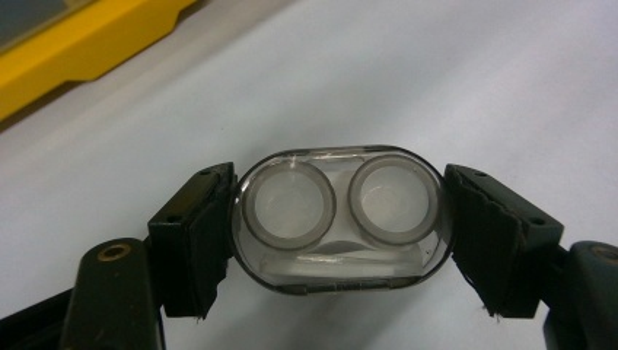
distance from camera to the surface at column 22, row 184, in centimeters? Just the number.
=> 14.6
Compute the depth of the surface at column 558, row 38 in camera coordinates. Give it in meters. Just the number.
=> 0.167
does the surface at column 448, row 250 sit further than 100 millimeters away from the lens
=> No.
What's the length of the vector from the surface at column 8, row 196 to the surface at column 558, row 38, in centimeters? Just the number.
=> 28.5
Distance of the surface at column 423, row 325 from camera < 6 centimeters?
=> No.
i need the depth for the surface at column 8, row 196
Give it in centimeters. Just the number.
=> 14.5
